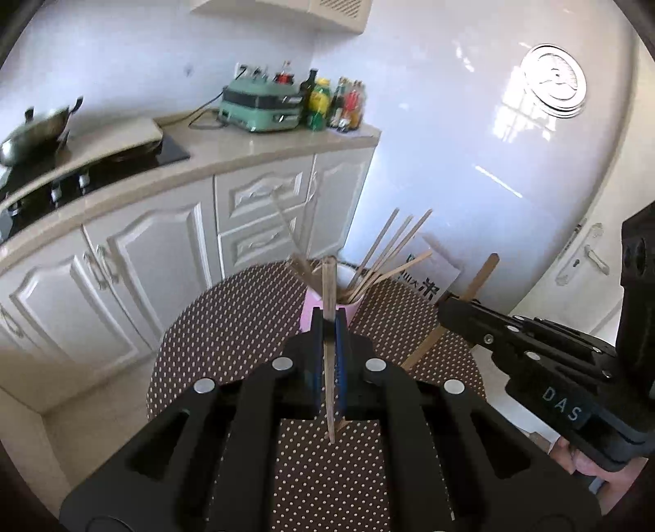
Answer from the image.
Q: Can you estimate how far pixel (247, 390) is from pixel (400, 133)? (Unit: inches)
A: 46 inches.
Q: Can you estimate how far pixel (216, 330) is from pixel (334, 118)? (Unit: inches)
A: 40 inches.
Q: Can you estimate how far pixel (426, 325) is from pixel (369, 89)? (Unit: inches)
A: 43 inches.
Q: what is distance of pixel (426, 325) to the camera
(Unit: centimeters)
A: 46 centimeters.
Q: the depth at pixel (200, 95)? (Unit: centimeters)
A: 87 centimeters.
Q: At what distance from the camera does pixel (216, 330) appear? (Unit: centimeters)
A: 36 centimeters.
